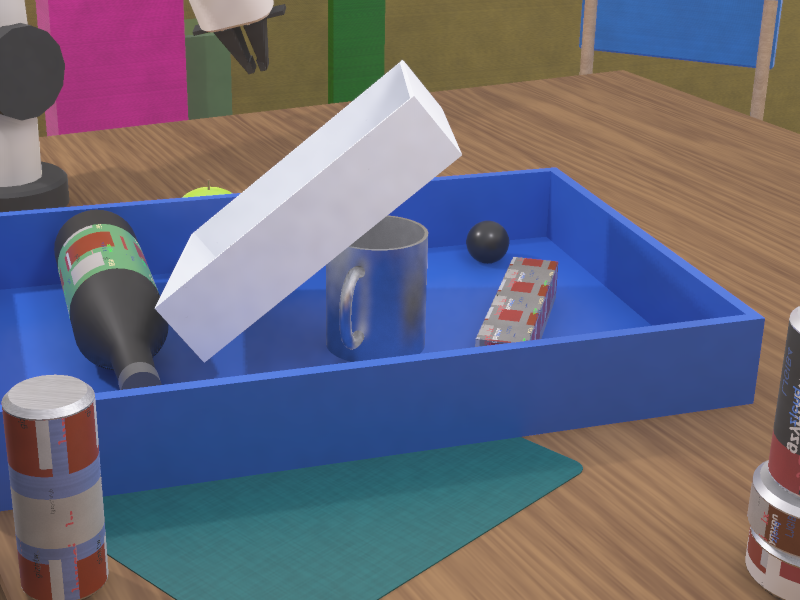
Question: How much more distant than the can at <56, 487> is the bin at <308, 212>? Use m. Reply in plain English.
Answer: By about 0.215 m.

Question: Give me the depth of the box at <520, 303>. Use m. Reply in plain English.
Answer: The box at <520, 303> sits about 1.161 m away.

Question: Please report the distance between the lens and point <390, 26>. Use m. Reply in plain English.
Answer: About 3.904 m from the camera.

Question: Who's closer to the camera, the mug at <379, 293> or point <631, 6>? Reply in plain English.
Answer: The mug at <379, 293>, it seems.

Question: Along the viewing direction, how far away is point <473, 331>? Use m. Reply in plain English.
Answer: That's 1.196 m.

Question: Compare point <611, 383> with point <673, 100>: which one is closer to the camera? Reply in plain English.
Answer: It's point <611, 383>.

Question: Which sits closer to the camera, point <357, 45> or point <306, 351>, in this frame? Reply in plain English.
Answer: Point <306, 351>.

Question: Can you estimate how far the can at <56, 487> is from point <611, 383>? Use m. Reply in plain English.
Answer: My estimate is 0.440 m.

